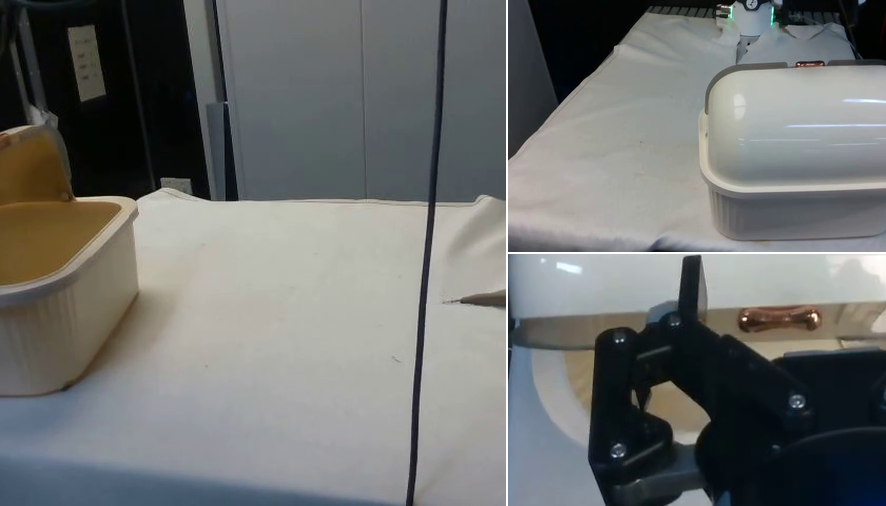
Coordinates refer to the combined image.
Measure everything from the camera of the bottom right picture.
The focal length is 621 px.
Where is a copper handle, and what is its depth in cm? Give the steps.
Location: (777, 319)
Endpoints: (737, 320), (820, 317)
Size in pixels = sqrt((820 - 737)^2 + (320 - 317)^2) = 83 px
True size ≈ 4.2 cm
Distance = focal length * true size / size in pixels = 621 * 4.2 / 83 = 31.4 cm
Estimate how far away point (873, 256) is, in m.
0.328
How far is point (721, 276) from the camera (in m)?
0.323
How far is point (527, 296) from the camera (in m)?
0.341
